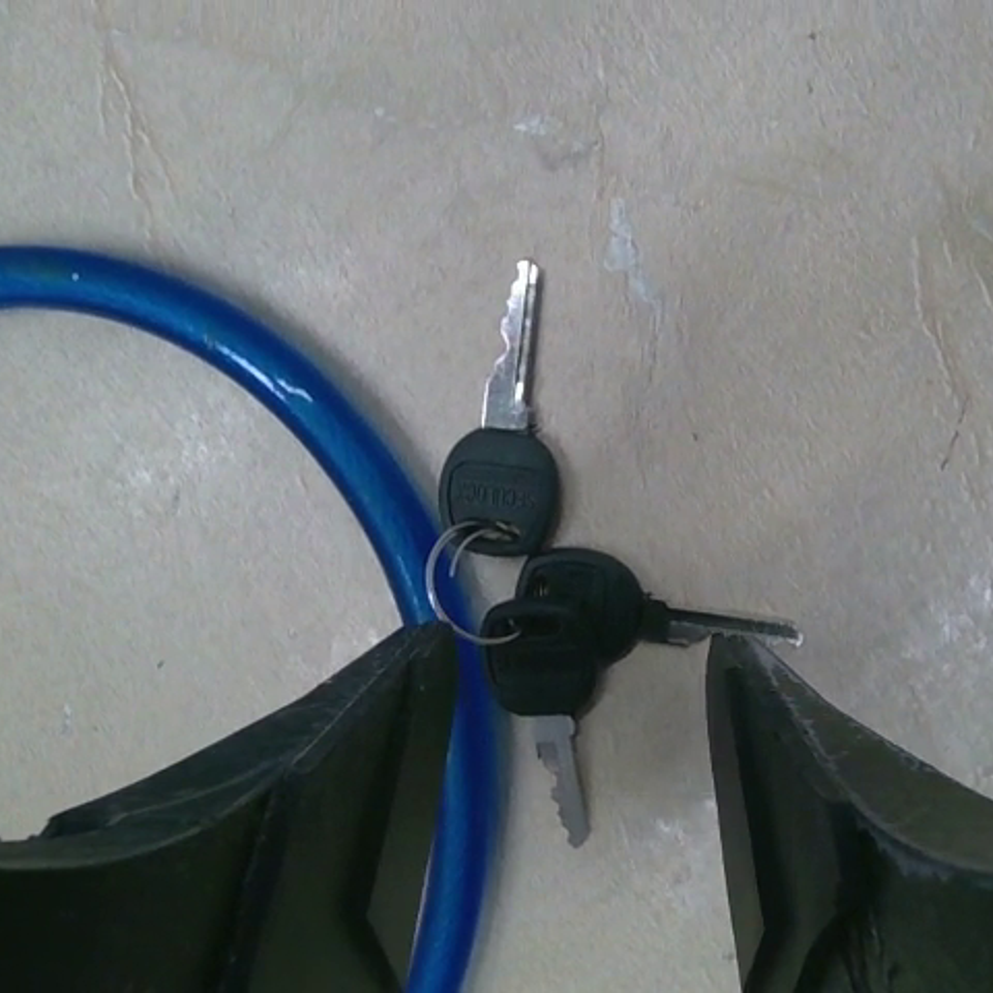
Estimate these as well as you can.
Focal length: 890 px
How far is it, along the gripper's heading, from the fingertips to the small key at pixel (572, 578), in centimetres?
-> 1.9 cm
